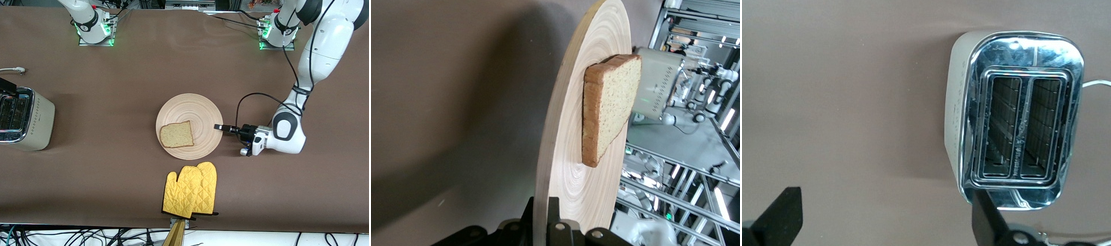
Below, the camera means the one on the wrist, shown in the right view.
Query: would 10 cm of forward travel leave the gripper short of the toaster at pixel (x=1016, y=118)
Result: yes
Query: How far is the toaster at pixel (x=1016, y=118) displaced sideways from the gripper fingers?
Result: 15.5 cm right to line up with the toaster at pixel (x=1016, y=118).
